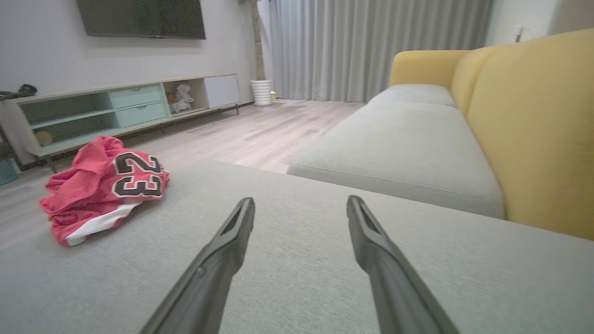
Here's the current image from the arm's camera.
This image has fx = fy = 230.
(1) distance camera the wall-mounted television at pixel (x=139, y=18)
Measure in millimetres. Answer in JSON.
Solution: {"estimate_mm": 1997}
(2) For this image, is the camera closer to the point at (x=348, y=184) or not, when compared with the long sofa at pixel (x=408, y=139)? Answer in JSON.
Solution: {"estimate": true}
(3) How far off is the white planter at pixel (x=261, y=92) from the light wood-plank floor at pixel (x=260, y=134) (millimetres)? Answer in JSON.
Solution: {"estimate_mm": 1638}
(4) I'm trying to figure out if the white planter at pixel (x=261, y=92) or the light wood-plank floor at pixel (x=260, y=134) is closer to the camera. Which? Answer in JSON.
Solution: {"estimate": "light wood-plank floor"}
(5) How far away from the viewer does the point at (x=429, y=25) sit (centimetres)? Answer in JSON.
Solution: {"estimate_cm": 285.3}
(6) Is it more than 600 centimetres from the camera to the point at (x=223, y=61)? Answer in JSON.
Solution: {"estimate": false}
